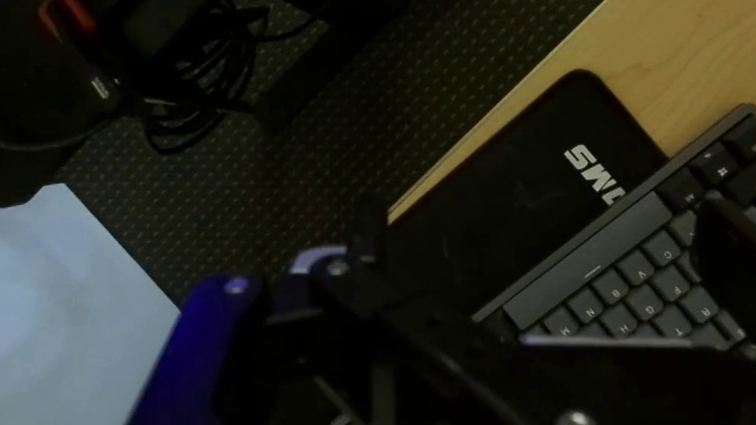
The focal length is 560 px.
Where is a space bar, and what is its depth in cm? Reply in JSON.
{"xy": [644, 218], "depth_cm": 33.9}
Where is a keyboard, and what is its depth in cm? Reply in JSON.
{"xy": [617, 287], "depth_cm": 33.9}
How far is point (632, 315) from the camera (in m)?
0.34
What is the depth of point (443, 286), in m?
0.38
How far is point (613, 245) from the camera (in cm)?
34.1
